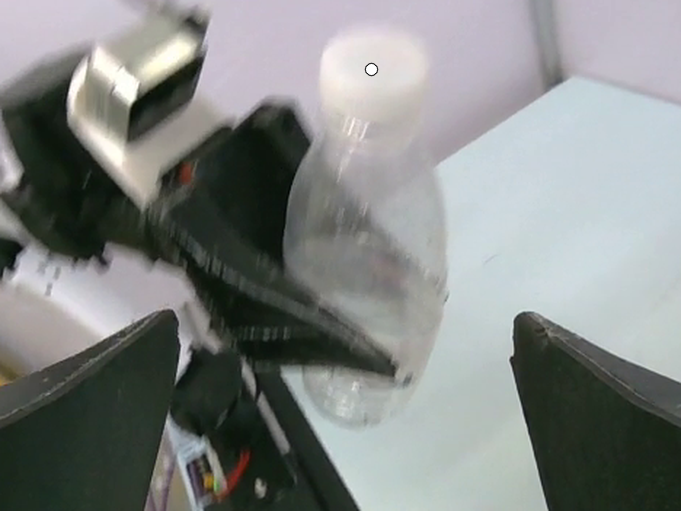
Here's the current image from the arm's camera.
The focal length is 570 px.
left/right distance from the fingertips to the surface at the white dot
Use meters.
right 0.008 meters
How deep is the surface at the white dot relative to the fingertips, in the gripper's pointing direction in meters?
0.063 meters
